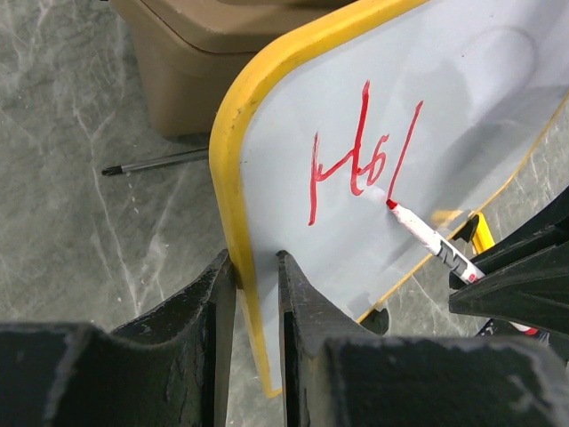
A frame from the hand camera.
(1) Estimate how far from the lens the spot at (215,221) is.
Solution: Around 31.9 cm.
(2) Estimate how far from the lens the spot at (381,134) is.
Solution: Around 13.9 cm.
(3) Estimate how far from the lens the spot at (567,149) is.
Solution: Around 53.5 cm.
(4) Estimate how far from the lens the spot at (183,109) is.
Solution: Around 26.3 cm.
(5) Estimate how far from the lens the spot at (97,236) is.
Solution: Around 27.9 cm.
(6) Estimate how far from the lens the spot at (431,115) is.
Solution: Around 15.9 cm.
